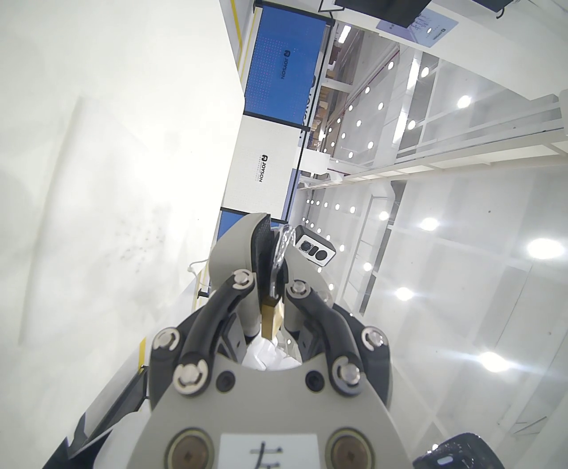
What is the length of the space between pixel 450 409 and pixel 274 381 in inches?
203.10

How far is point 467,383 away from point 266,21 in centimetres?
610.3

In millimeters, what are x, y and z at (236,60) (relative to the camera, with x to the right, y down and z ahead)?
(-490, -2151, 2536)

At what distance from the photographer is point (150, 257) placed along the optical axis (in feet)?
1.07

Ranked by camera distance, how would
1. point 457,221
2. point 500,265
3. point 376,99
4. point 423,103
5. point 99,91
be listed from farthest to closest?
point 376,99 > point 423,103 > point 457,221 > point 500,265 > point 99,91

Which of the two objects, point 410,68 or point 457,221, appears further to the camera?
point 410,68

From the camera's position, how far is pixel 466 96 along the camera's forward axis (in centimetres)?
335.2

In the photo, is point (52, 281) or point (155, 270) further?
point (155, 270)

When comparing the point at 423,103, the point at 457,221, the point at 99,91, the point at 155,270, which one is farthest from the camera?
the point at 423,103

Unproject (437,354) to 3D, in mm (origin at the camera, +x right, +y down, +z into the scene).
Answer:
(2844, 2109, 3563)

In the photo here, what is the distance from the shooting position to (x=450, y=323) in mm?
3461

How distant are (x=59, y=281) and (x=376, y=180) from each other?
20.075ft

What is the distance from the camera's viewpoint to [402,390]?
158.55 inches

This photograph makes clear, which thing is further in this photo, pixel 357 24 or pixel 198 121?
pixel 357 24

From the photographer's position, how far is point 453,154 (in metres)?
3.44

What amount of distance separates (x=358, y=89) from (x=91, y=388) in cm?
752.3

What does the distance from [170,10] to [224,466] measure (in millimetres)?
345

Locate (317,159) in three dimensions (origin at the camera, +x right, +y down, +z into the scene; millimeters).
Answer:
(1032, -1899, 5354)

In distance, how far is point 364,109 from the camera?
5.81 meters

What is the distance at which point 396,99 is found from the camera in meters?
4.52

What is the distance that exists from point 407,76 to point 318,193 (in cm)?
385.1

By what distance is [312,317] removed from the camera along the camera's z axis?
0.08 meters

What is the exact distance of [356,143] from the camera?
236.03 inches
